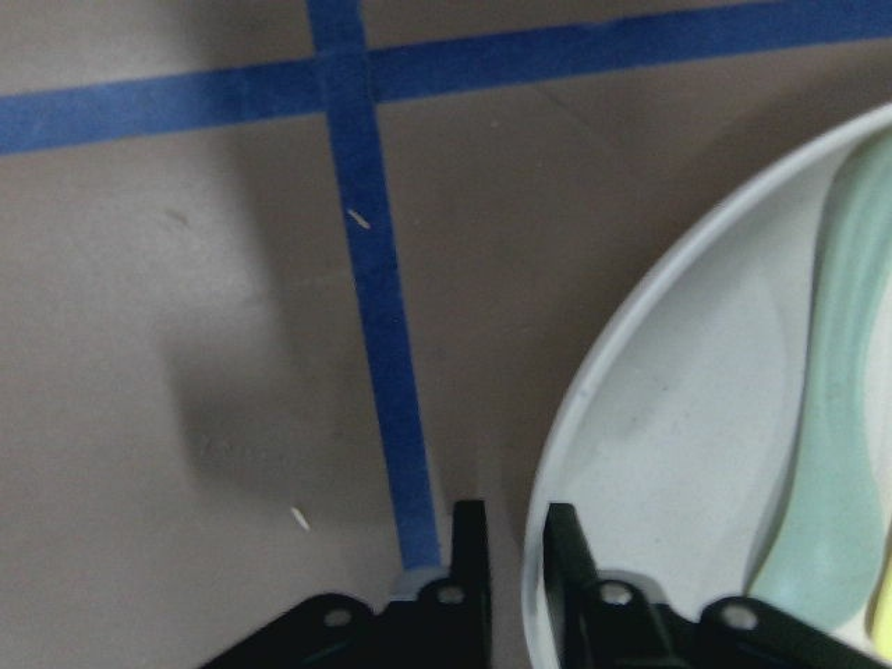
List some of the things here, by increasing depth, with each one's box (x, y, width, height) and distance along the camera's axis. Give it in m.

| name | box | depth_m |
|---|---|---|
| white plate | [523, 106, 369, 563] | 0.155 |
| mint green spoon | [750, 134, 142, 496] | 0.175 |

